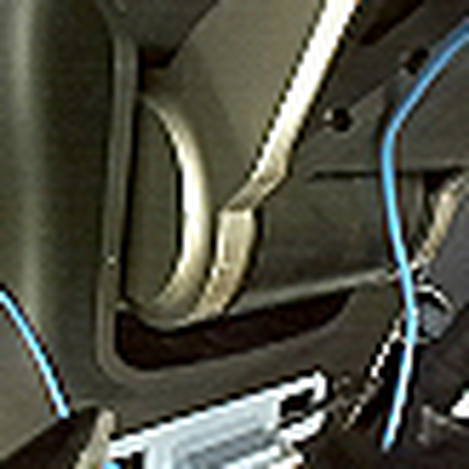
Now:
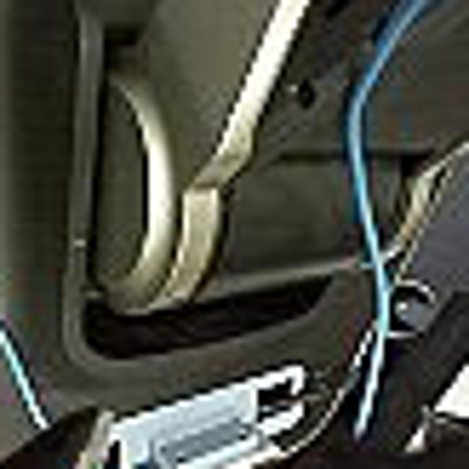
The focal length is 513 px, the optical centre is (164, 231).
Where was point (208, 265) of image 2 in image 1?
[242, 279]
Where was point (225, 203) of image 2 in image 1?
[259, 220]
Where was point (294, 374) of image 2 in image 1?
[314, 384]
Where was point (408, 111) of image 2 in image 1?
[439, 132]
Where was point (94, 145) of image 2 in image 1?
[128, 163]
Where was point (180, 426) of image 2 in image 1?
[199, 437]
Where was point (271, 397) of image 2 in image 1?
[292, 407]
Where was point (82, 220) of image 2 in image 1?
[116, 236]
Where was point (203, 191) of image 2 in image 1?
[237, 210]
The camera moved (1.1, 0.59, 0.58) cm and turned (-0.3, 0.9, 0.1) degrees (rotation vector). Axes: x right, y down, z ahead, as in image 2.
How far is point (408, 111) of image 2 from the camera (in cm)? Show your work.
Match in image 1: (439, 132)
Lens distortion: small
With the camera's turn undone = (439, 132) rotated by (0.3, -0.9, -0.1) degrees = (429, 130)
Shift in x = 429 - 408 = 21 px
Pixels from centre = 429 - 164 = 265 px
Depth = (focal length · move right - pixels from centre · move ahead) / shift = (513 · 1.1 - 265 · 0.58) / 21 = (564.3 - 153.7) / 21 = 410.6 / 21 = 19.6 cm
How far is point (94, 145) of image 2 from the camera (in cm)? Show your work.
Match in image 1: (128, 163)
Lens distortion: small
With the camera's turn undone = (128, 163) rotated by (0.3, -0.9, -0.1) degrees = (120, 160)
Shift in x = 120 - 94 = 26 px
Pixels from centre = 120 - 164 = -44 px
Depth = (focal length · move right - pixels from centre · move ahead) / shift = (513 · 1.1 - (-44) · 0.58) / 26 = (564.3 - (-25.52)) / 26 = 589.82 / 26 = 22.7 cm
